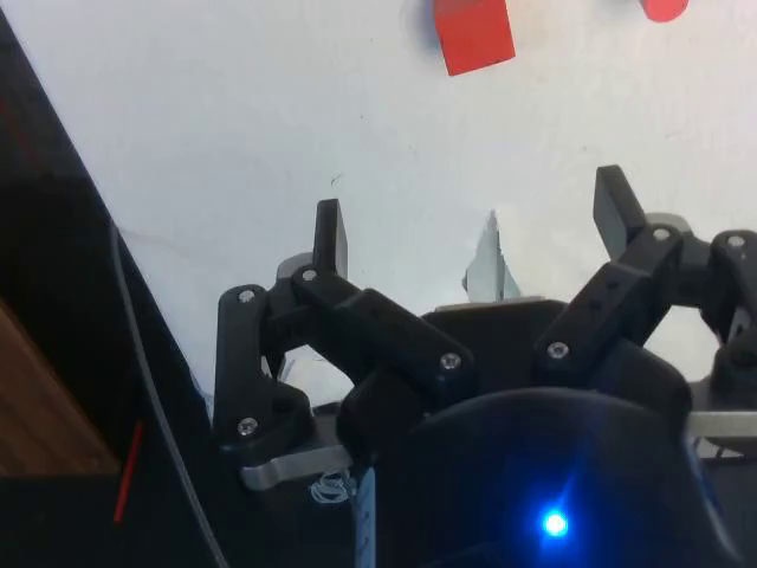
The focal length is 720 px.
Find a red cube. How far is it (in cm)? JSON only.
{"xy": [473, 32], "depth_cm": 50.8}
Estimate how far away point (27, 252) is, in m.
1.534
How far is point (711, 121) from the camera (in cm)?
61.6
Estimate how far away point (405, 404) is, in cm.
13.7
